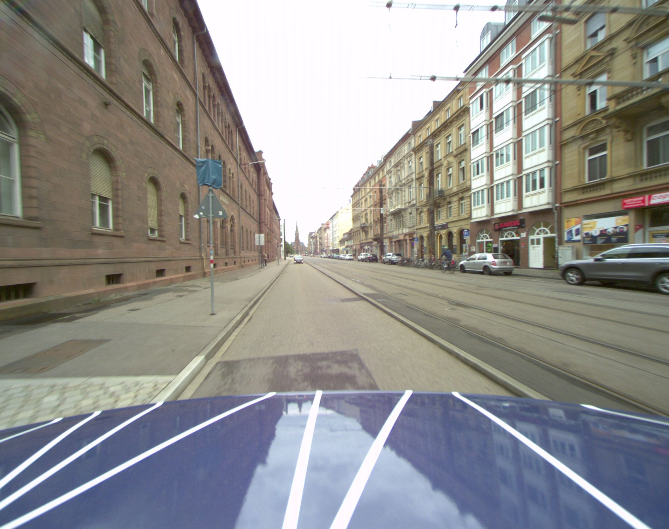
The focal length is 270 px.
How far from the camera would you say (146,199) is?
1122cm

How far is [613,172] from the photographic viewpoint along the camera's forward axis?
590 inches

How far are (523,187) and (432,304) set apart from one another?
17.9m

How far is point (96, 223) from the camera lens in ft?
27.9

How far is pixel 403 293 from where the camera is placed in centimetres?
1057

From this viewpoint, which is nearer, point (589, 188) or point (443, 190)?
point (589, 188)

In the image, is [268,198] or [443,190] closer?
[443,190]

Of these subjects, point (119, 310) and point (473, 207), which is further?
point (473, 207)

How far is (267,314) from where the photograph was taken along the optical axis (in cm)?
773

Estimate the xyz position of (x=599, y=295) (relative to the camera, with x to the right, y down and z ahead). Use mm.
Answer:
(9494, 1091, 10173)

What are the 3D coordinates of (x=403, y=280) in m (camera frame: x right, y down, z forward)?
(3.87, 0.88, 15.33)

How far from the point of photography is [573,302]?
325 inches

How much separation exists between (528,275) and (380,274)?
9185 millimetres

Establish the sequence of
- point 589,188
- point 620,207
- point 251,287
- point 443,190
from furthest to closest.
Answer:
point 443,190
point 589,188
point 620,207
point 251,287

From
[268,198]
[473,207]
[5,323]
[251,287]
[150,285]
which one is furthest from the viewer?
[268,198]

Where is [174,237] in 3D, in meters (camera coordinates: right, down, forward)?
(-8.39, -1.43, 13.34)

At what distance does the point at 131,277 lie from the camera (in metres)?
9.56

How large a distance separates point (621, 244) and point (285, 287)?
701 inches

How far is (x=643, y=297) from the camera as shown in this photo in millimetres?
9749

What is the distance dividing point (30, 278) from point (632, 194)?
2375cm

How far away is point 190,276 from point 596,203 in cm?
2351

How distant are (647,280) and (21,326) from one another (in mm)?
18131

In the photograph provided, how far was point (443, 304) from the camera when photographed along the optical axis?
8183 millimetres
